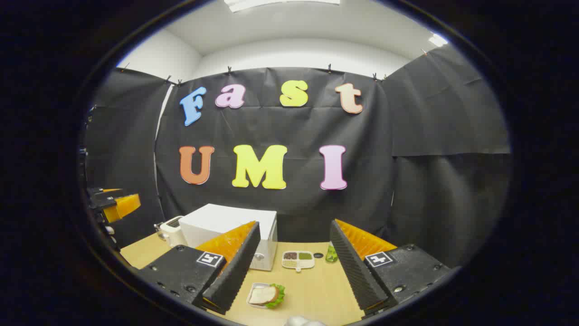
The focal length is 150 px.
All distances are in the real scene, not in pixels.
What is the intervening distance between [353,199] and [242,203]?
0.729 m

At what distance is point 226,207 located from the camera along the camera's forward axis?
0.728 metres

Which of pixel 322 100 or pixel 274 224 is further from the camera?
pixel 322 100

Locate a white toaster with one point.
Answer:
(171, 231)

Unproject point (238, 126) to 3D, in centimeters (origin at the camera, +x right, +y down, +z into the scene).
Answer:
(-36.3, -30.4, 90.3)

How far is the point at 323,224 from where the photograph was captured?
0.874m

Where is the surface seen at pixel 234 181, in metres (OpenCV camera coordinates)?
(-0.376, 0.117, 0.906)

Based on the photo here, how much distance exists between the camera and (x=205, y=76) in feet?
2.636

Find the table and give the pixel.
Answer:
(316, 289)

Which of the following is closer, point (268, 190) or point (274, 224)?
point (274, 224)

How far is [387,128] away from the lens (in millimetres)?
833

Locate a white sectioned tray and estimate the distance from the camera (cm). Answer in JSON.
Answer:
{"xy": [298, 260], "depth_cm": 58.1}

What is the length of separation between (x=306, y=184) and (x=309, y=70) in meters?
0.970

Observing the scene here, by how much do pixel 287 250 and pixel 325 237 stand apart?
0.314 metres

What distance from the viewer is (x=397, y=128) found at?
0.760 meters

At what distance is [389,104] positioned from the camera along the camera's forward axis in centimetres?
80.7

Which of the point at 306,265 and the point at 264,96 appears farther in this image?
the point at 264,96

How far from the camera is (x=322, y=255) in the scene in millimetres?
625

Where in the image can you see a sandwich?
(267, 294)

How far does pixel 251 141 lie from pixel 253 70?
2.179 feet

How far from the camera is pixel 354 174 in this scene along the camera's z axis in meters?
0.865
